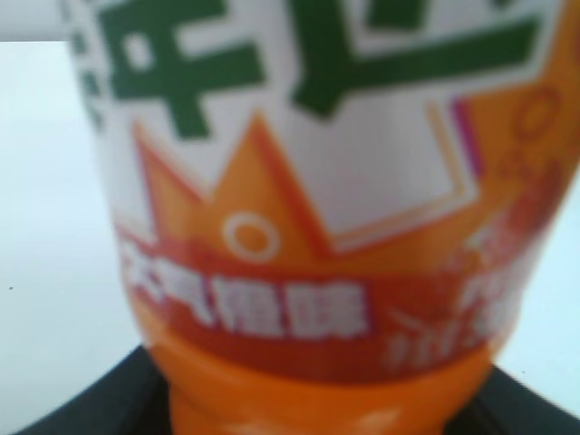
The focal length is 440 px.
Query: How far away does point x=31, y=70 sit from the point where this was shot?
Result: Point x=31, y=70 sits about 40.4 cm away.
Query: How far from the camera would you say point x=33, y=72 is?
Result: Roughly 39.7 cm.
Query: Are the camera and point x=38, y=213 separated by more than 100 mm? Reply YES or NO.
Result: YES.
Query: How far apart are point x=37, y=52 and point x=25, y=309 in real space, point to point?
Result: Roughly 35.7 cm in a straight line.
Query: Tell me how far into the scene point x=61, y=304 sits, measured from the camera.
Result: Depth: 18.2 cm.
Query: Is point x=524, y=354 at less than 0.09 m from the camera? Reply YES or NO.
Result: NO.
